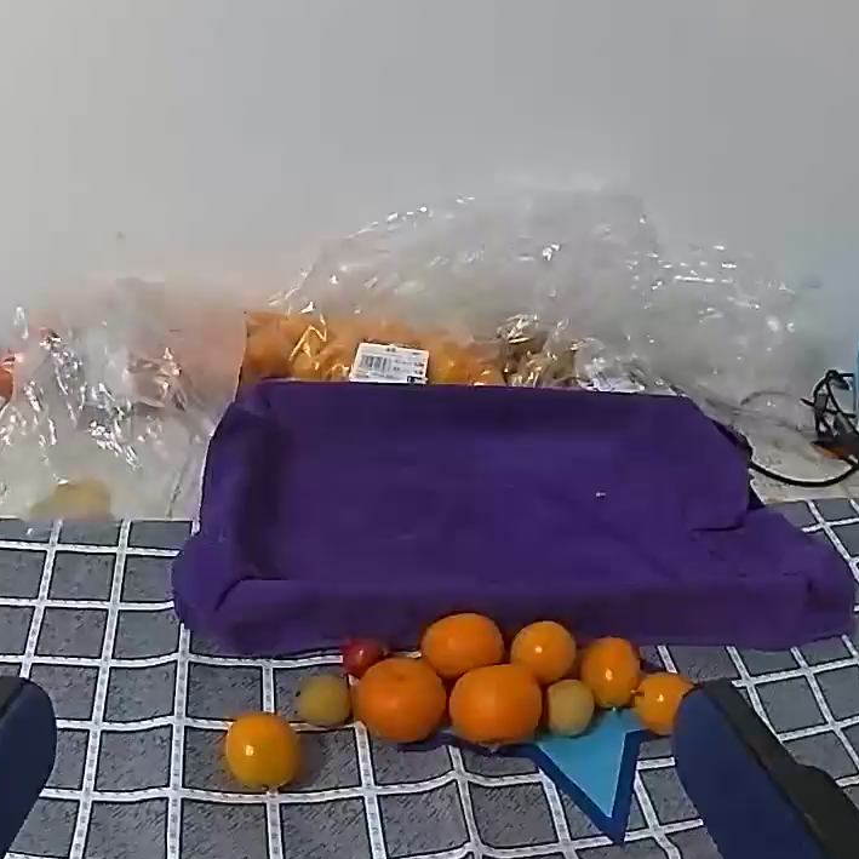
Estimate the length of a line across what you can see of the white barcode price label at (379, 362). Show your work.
True size: about 5.7 cm
Edge pixels: (353, 362), (428, 362)
Apparent size = 428 - 353 = 75 px
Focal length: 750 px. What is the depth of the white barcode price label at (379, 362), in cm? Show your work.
Distance from the camera = focal length * true size / apparent size = 750 * 5.7 / 75 = 57.0 cm
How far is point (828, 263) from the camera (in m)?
0.617
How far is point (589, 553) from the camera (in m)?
0.430
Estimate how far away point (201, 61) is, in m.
0.529
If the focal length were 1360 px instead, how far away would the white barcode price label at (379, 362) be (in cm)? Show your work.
Distance from the camera = focal length * true size / apparent size = 1360 * 5.7 / 75 = 103.4 cm
